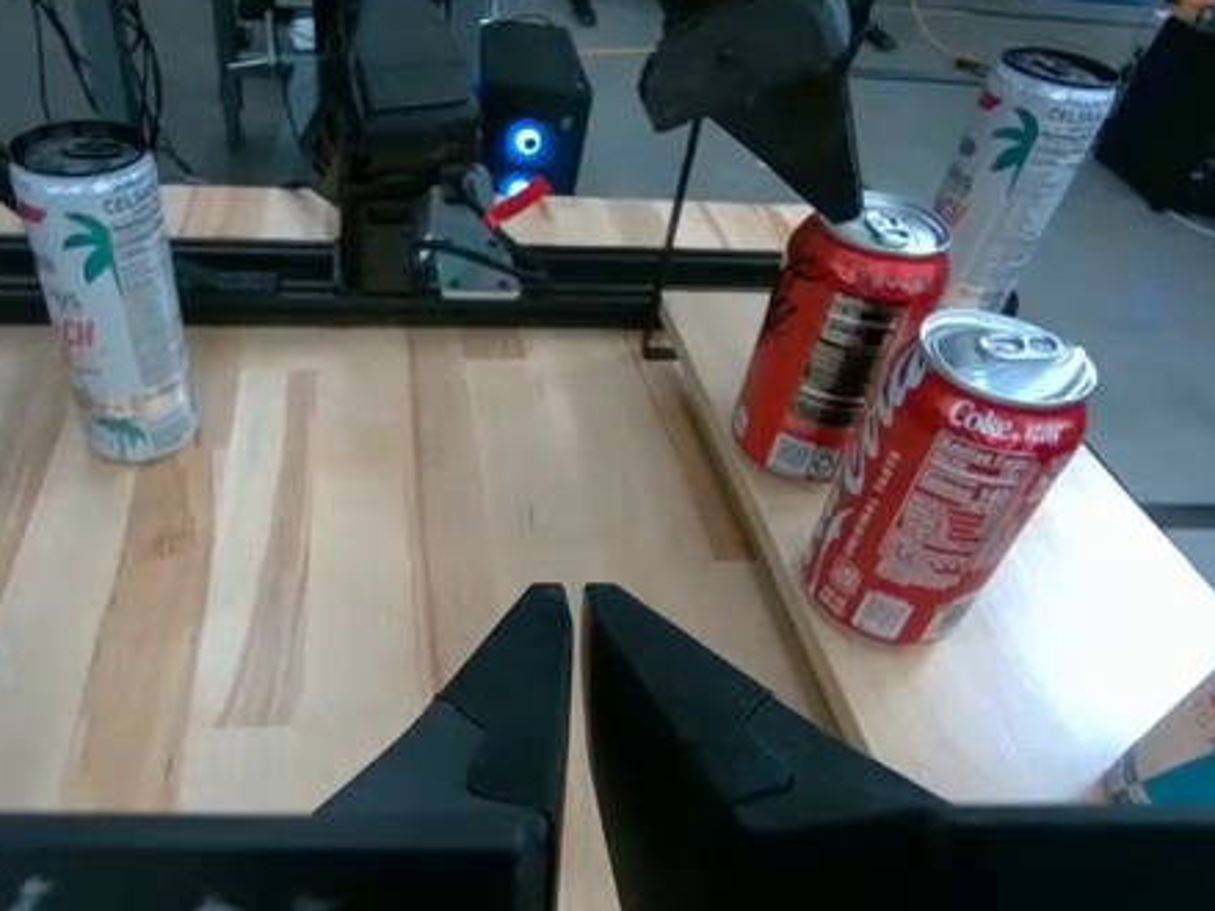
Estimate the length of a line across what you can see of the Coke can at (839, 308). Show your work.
Actual span ≈ 12.6 cm
Edges: (751, 456), (903, 203)
Span in the image = √((903 − 751)² + (456 − 203)²) = 295 px
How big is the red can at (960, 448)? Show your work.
Actual span ≈ 12.7 cm
Edges: (858, 632), (1030, 323)
Span in the image = √((1030 − 858)² + (632 − 323)²) = 354 px
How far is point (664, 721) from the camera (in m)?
0.071
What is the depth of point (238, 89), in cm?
265.8
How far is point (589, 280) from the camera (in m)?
0.612
